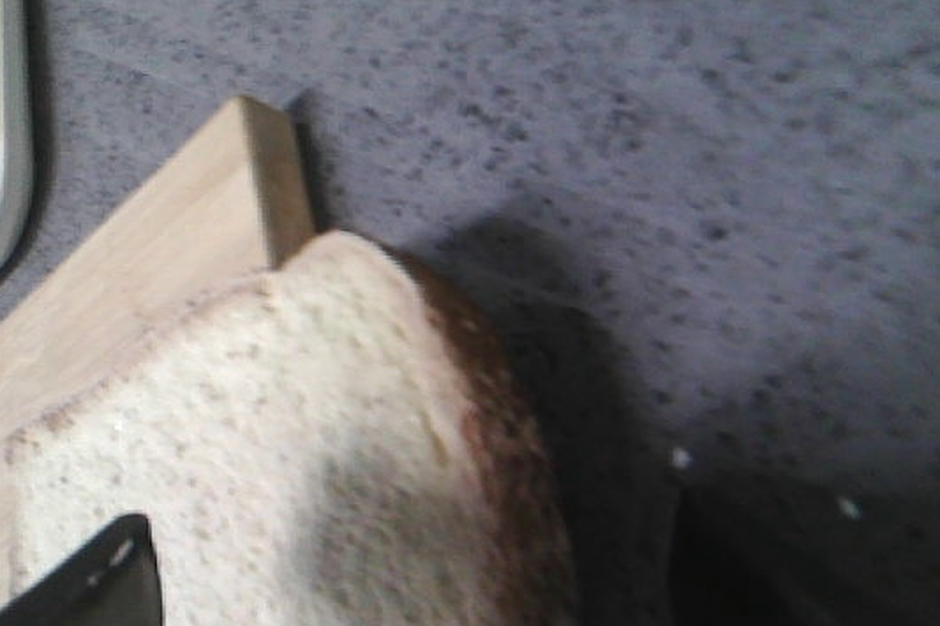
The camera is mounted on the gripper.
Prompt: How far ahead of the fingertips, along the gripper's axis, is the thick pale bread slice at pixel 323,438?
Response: 2.7 centimeters

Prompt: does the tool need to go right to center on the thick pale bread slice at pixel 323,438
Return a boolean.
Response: false

